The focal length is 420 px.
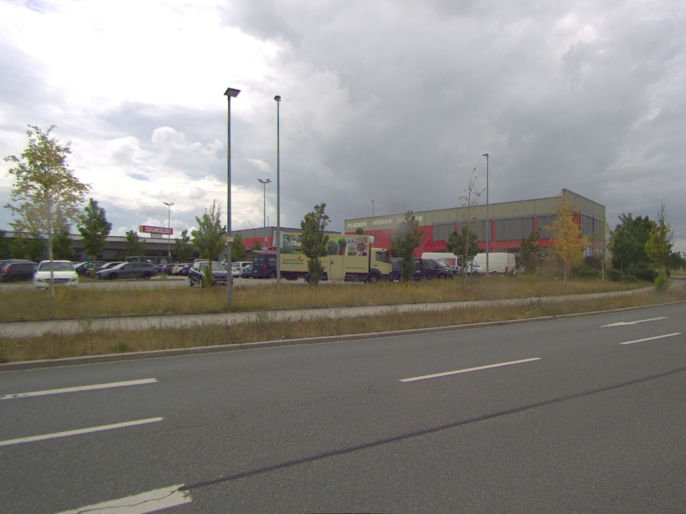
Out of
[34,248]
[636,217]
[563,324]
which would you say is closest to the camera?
[563,324]

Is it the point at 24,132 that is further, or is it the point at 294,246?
the point at 294,246

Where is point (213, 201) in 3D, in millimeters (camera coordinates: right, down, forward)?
(-6498, -2665, 21405)

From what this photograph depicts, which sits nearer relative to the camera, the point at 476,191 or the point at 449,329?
the point at 449,329

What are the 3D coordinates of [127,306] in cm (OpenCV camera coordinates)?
(-669, 150, 1325)

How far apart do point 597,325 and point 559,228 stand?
22.1 meters

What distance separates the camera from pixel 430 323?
439 inches

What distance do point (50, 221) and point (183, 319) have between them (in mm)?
5727

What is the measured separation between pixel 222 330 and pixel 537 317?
9667 mm

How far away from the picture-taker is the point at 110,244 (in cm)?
7880

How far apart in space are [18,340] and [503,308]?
45.0 ft

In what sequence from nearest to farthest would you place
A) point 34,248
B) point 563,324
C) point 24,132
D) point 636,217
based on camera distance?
point 563,324 → point 24,132 → point 34,248 → point 636,217

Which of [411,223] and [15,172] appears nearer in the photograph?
[15,172]

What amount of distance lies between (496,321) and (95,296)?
1359cm

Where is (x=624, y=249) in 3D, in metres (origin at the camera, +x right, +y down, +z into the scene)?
(31.47, -0.84, 46.63)

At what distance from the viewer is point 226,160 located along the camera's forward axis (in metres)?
14.4

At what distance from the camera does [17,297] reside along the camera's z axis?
1457cm

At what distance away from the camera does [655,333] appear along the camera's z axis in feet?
31.6

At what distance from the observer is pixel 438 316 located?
1183 cm

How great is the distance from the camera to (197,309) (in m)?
13.6

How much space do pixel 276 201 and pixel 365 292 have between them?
25.4ft

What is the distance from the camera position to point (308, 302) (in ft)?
51.5

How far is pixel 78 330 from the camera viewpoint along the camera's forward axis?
9316 millimetres
